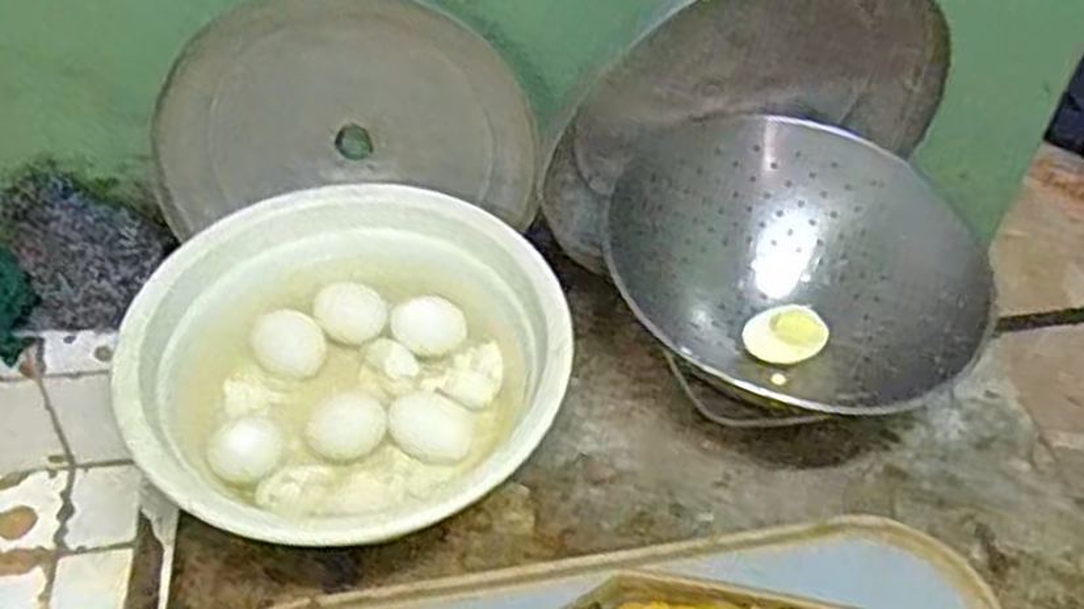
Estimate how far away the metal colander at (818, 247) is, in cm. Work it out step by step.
Opposite edges: (605, 259), (989, 261)
Actual span: about 24.8 cm
Span in pixels = sqrt((989 - 605)^2 + (261 - 259)^2) = 384 px
Focal length: about 1040 px
Depth = focal length * actual span / span in pixels = 1040 * 24.8 / 384 = 67.2 cm
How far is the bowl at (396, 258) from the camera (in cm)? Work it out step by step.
Opposite edges: (112, 363), (574, 363)
Actual span: about 28.3 cm
Span in pixels = 574 - 112 = 462 px
Depth = focal length * actual span / span in pixels = 1040 * 28.3 / 462 = 63.7 cm
